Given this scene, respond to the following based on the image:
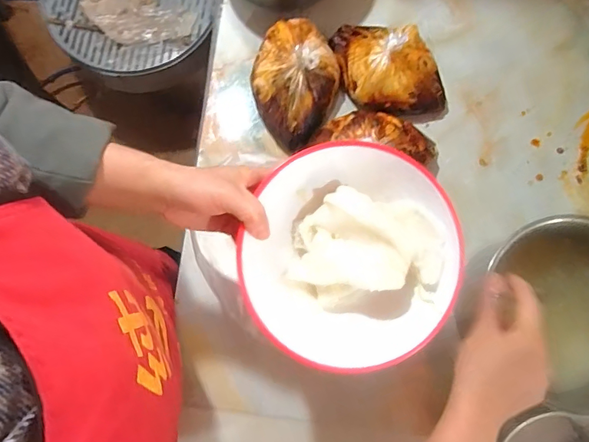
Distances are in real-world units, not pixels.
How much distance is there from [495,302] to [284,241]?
0.205 m

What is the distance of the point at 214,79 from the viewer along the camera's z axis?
0.630 m

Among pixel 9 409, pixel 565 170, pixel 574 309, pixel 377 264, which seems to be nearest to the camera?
pixel 9 409

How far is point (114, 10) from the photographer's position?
1061 millimetres

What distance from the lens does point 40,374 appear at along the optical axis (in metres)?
0.199

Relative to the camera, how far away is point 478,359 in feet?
1.258

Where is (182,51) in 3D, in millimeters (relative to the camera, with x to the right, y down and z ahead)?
(-287, -433, 1113)

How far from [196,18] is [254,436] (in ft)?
3.222

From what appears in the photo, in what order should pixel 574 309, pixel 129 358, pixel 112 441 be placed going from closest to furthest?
pixel 112 441, pixel 129 358, pixel 574 309

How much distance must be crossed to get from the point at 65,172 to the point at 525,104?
598 millimetres

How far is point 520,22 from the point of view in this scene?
0.641 m

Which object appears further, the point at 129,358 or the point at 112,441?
the point at 129,358

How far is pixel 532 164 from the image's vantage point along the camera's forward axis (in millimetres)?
606

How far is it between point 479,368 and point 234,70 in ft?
1.656

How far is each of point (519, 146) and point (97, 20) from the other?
3.286 feet

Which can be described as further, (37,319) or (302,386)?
(302,386)

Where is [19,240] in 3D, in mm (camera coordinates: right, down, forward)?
(-151, 11, 240)

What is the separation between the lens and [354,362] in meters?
0.381

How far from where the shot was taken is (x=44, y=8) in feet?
3.748

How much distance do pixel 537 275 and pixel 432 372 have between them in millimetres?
174

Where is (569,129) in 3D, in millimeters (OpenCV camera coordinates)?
(391, -129, 612)

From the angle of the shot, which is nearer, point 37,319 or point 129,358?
point 37,319

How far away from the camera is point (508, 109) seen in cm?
62.1
